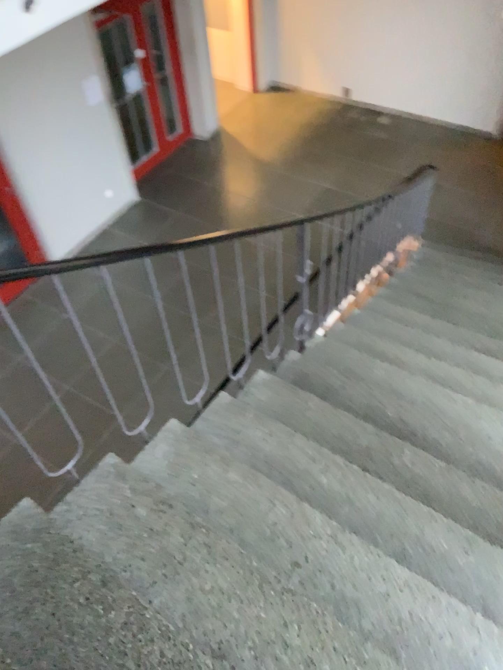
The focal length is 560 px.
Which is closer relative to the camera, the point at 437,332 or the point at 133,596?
the point at 133,596

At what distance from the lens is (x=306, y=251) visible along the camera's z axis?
273 centimetres

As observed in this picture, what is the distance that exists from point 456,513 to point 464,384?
3.82 ft

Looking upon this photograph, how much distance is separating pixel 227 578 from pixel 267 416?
36.4 inches

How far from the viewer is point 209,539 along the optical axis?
1.76m

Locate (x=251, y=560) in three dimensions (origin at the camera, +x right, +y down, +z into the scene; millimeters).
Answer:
(4, 730, 1763)

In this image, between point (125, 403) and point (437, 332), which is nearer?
point (125, 403)

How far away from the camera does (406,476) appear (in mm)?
2336

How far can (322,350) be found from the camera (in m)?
3.18

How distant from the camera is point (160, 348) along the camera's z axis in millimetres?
1935

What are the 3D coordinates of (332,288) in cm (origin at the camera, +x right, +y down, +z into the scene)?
(48, -23, 324)

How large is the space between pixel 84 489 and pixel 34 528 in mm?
231

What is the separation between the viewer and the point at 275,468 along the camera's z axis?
7.32 ft

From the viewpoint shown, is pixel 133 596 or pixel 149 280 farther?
pixel 149 280

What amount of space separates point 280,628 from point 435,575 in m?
0.66

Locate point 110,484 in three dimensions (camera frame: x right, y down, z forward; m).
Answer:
(-0.47, 0.52, 1.88)

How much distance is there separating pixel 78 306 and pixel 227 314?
78cm

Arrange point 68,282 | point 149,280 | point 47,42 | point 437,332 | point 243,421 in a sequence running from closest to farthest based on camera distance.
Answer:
point 68,282 < point 149,280 < point 47,42 < point 243,421 < point 437,332

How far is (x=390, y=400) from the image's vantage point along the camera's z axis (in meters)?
2.88

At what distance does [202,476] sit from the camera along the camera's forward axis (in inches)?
81.1

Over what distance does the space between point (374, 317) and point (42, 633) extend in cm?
291

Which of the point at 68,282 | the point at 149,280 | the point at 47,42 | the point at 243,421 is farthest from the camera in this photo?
the point at 243,421

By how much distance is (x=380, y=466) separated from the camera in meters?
2.38
